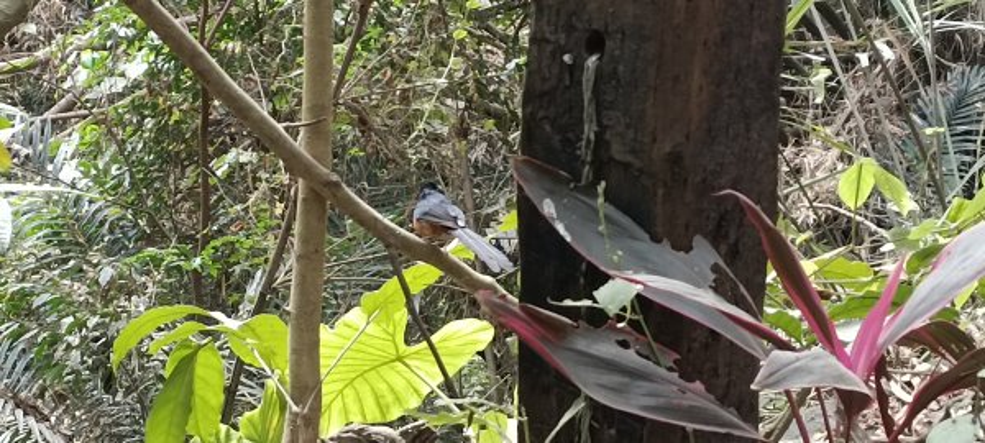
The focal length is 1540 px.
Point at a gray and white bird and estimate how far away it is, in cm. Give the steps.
Location: (455, 225)
Opposite edges: (417, 197), (511, 269)
Apparent span = √((511 - 417)² + (269 - 197)²) = 118 px
Physical span ≈ 24.1 cm
Distance from the camera = focal length × physical span / apparent span = 1540 × 24.1 / 118 = 314.5 cm
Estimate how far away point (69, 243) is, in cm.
355.5
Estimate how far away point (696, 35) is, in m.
1.72
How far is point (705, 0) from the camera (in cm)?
171.5
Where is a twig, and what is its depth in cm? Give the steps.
Location: (261, 299)
Opposite edges: (224, 422), (296, 187)
Apparent span = √((296 - 224)² + (422 - 187)²) = 246 px
Physical span ≈ 41.4 cm
Distance from the camera = focal length × physical span / apparent span = 1540 × 41.4 / 246 = 259.2 cm
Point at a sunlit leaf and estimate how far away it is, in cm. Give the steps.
Location: (386, 366)
Opposite edges: (322, 389), (491, 328)
Apparent span = √((491 - 322)² + (389 - 328)²) = 180 px
Physical span ≈ 27.2 cm
Distance from the camera = focal length × physical span / apparent span = 1540 × 27.2 / 180 = 232.7 cm
